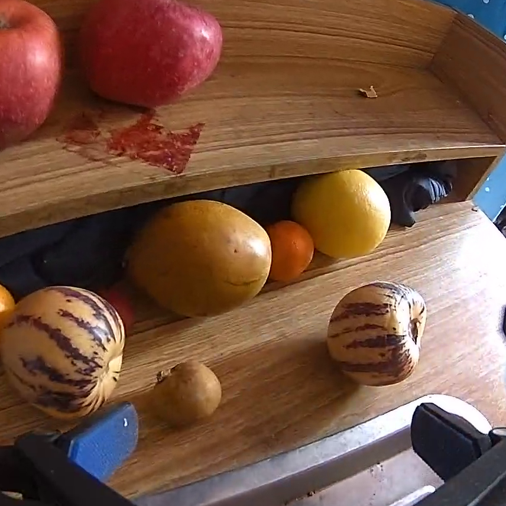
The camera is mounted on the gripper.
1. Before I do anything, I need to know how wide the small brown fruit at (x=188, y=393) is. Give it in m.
Approximately 0.031 metres
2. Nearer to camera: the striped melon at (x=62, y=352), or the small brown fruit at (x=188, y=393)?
The striped melon
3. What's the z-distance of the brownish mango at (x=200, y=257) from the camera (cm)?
Approximately 18.9 centimetres
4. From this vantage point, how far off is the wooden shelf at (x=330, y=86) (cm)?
Approximately 26.3 centimetres
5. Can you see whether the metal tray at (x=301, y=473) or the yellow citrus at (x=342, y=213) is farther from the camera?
The yellow citrus
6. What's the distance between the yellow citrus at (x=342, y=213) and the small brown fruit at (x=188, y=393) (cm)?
Approximately 12.8 centimetres
